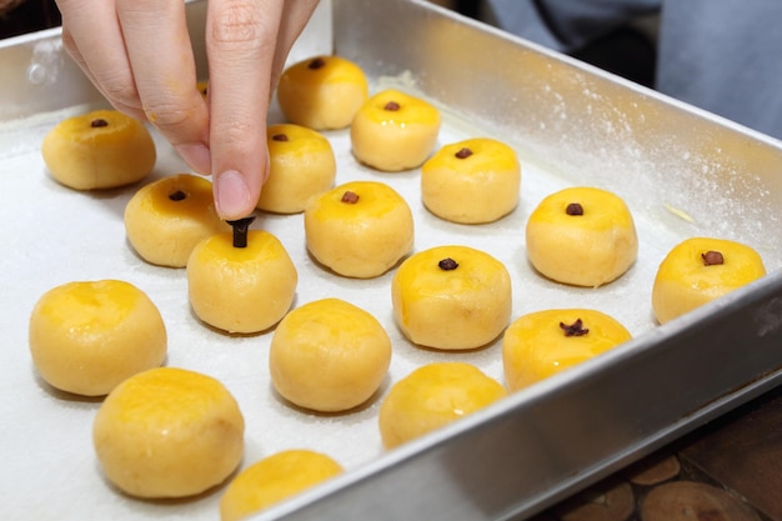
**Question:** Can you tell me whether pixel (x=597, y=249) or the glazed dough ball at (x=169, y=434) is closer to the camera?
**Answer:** the glazed dough ball at (x=169, y=434)

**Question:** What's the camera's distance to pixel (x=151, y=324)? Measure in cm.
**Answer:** 32.8 cm

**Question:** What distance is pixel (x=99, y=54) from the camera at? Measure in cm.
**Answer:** 33.8 cm

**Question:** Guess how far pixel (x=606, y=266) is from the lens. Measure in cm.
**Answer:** 36.1 cm

